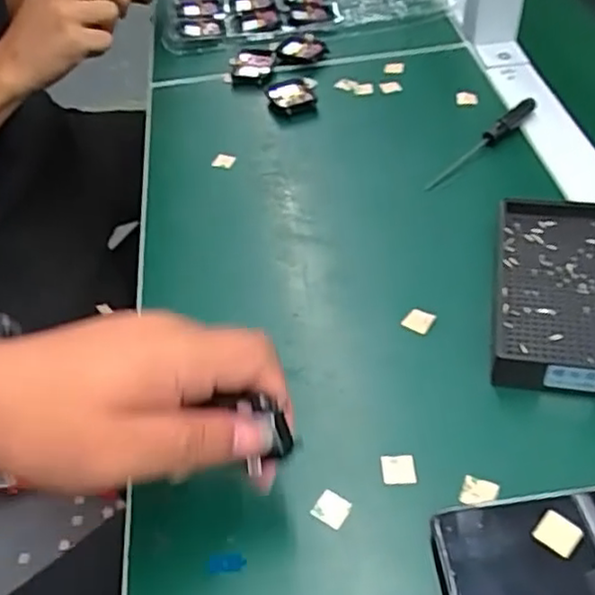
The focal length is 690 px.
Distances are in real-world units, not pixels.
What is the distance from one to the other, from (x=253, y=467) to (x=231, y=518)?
0.155 ft

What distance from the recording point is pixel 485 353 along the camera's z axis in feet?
1.271

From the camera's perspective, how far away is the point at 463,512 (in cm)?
31.6

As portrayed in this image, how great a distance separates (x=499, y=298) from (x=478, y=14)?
1.141ft

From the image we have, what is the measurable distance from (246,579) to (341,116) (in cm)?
40.0

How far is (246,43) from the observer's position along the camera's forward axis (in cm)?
67.9

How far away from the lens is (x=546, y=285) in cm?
41.0

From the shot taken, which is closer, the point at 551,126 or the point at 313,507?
the point at 313,507

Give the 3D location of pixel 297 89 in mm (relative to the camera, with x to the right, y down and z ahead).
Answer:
(0, -181, 605)

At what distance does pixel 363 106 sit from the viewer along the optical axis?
1.977 ft

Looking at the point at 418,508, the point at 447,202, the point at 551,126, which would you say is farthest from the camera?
the point at 551,126

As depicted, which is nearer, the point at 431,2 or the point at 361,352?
the point at 361,352

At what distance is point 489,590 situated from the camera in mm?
290

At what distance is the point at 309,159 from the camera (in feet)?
1.786

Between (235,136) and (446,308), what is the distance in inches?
9.97

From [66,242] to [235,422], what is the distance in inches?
25.75

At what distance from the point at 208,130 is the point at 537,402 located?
0.363 m

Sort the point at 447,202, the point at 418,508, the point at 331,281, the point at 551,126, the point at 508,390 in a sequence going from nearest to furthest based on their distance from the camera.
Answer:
the point at 418,508, the point at 508,390, the point at 331,281, the point at 447,202, the point at 551,126

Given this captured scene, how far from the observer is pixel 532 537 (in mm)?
305

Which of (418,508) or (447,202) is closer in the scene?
(418,508)

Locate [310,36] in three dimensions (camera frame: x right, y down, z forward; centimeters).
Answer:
(1.3, -25.5, 67.9)

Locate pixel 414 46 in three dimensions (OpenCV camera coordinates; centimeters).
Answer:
(11.2, -24.1, 66.8)

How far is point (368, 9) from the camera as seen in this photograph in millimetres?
715
